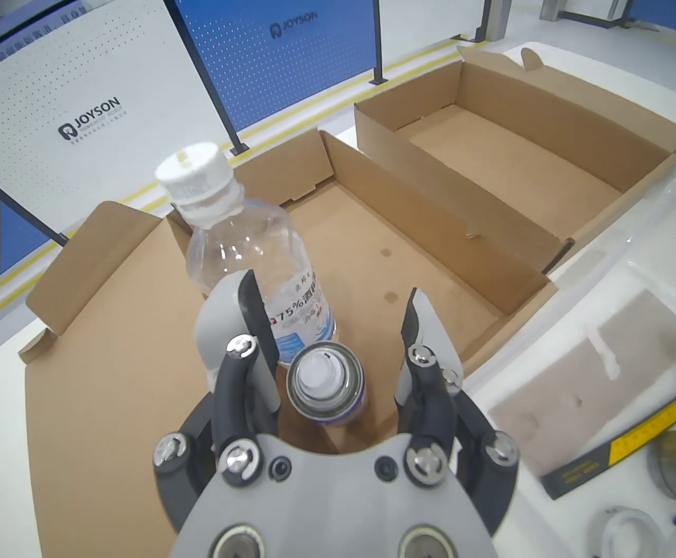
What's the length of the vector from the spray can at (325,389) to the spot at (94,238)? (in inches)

12.1 in

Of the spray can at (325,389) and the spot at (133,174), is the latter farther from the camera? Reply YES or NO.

YES

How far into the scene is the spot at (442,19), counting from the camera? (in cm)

218.1 cm

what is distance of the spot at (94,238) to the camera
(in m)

0.261 m

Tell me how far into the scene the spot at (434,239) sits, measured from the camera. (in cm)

26.1 cm

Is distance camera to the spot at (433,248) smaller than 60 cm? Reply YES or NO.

YES

